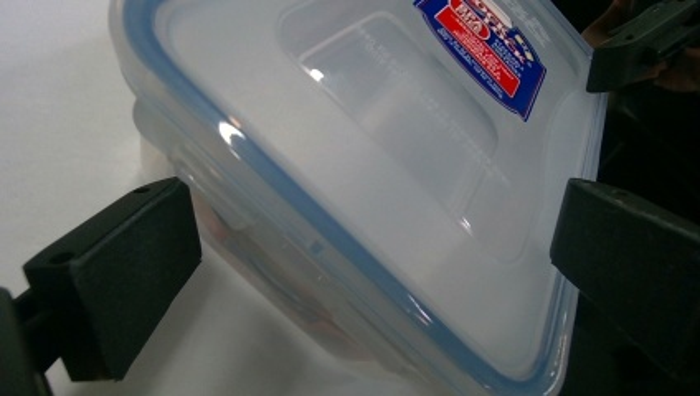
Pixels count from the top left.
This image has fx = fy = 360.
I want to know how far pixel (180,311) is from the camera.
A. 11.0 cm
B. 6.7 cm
A
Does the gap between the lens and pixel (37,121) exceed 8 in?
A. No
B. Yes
A
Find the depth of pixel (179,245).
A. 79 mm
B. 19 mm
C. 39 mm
A
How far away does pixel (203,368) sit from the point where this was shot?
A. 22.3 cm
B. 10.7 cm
B
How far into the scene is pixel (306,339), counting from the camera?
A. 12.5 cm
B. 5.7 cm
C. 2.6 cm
A
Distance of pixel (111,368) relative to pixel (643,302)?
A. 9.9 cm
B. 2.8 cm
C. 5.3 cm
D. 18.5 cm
A
